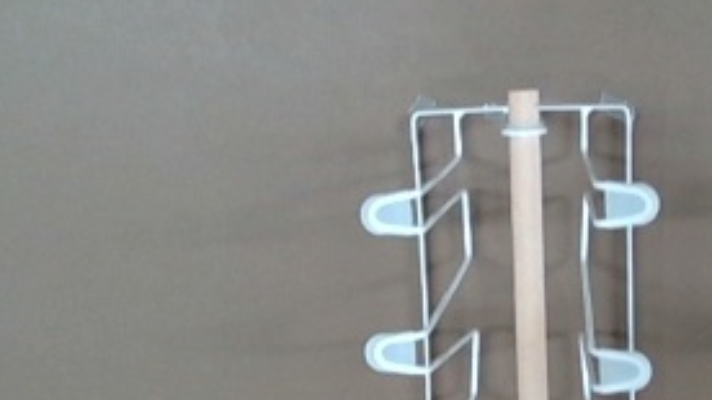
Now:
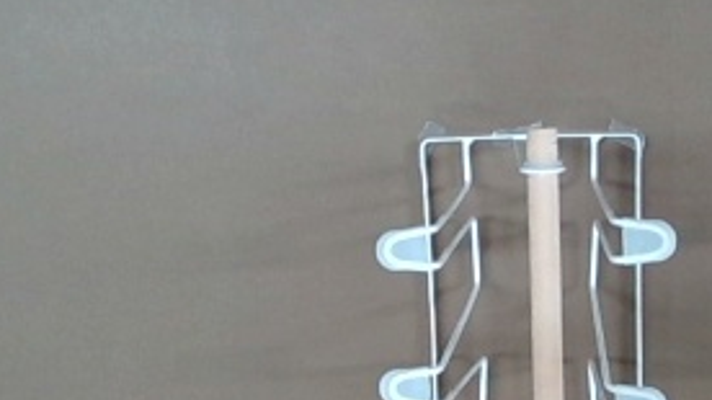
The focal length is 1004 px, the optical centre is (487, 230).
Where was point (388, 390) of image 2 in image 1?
[373, 354]
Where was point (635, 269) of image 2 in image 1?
[625, 240]
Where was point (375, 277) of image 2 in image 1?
[366, 249]
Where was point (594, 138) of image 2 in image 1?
[584, 110]
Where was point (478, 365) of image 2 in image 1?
[469, 336]
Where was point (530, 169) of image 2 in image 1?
[511, 131]
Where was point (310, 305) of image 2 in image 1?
[303, 279]
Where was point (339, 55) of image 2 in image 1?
[331, 29]
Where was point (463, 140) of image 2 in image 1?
[453, 113]
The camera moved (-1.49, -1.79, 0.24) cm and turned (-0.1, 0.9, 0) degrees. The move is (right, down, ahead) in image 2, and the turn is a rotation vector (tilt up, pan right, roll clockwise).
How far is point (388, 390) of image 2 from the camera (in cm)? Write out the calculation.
Match in image 1: (373, 354)
Lens distortion: small
Without the rotation = (373, 354) rotated by (0.1, -0.9, 0) degrees = (357, 352)
Disparity in y = 352 − 390 = -38 px
Pixels from centre = 352 − 230 = 122 px
Depth = (focal length × move down − pixels from centre × move ahead) ÷ disparity = (1004 × (-1.79) − 122 × 0.24) ÷ (-38) = (-1797.16 − 29.28) ÷ (-38) = -1826.44 ÷ (-38) = 48.1 cm
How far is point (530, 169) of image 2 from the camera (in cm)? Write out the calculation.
Match in image 1: (511, 131)
Lens distortion: small
Without the rotation = (511, 131) rotated by (0.1, -0.9, 0) degrees = (495, 129)
Disparity in y = 129 − 169 = -40 px
Pixels from centre = 129 − 230 = -101 px
Depth = (focal length × move down − pixels from centre × move ahead) ÷ disparity = (1004 × (-1.79) − (-101) × 0.24) ÷ (-40) = (-1797.16 − (-24.24)) ÷ (-40) = -1772.92 ÷ (-40) = 44.3 cm
